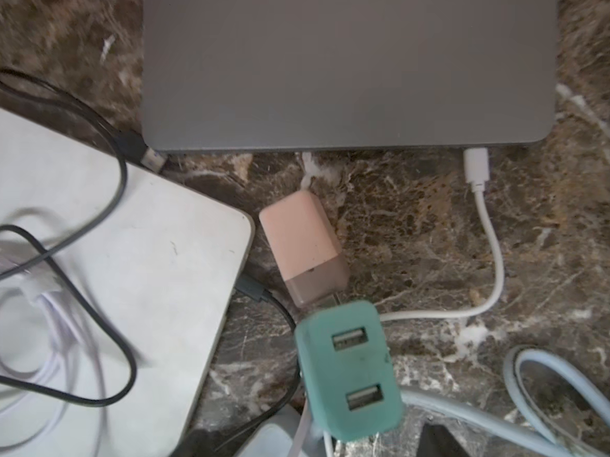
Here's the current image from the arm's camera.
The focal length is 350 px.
For my lab report, what is the width of the teal charger?
[A] 1.9 cm
[B] 3.8 cm
[B]
Which has the larger depth value, the grey laptop or the teal charger?
[A] the teal charger
[B] the grey laptop
[B]
